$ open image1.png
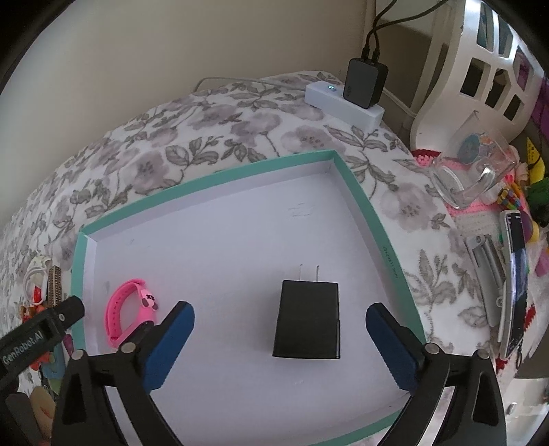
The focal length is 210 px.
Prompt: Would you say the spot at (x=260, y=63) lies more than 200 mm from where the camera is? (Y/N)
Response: Y.

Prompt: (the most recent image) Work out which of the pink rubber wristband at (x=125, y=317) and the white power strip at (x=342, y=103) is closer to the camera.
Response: That's the pink rubber wristband.

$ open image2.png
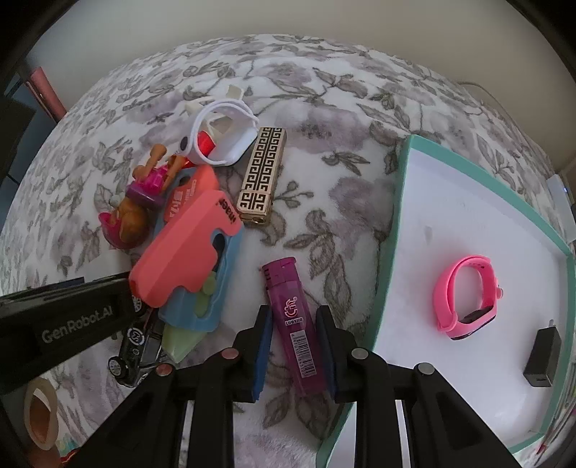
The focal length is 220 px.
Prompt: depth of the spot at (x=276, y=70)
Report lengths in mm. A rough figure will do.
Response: 207 mm.

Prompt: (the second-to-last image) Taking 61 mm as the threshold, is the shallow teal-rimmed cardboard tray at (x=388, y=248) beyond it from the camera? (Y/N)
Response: Y.

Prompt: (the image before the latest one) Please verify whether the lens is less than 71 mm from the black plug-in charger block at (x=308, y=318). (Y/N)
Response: N.

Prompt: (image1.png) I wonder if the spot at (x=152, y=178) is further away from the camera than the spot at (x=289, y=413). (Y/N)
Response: Y.

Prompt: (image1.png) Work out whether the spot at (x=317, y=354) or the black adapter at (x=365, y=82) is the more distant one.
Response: The black adapter at (x=365, y=82) is further away.

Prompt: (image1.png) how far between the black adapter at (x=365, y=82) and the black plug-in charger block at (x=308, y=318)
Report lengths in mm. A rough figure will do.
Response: Just about 270 mm.

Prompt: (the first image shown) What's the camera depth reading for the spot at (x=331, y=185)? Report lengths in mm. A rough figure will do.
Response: 202 mm from the camera.

